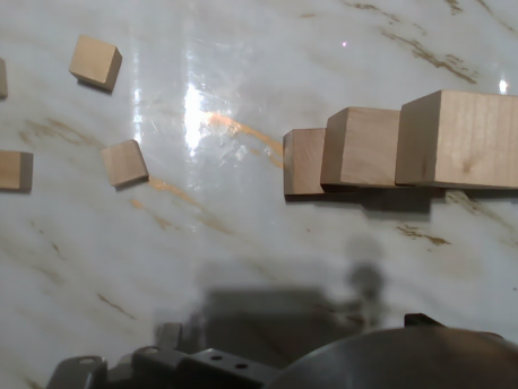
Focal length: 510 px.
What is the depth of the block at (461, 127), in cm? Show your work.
True size: about 5.2 cm
Edge pixels: (458, 187), (464, 91)
Size in the image = sqrt((464 - 458)^2 + (187 - 91)^2) = 96 px
Depth = focal length * true size / size in the image = 510 * 5.2 / 96 = 27.6 cm
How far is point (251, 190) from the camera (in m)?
0.427
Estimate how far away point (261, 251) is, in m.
0.428
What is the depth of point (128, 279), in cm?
42.9
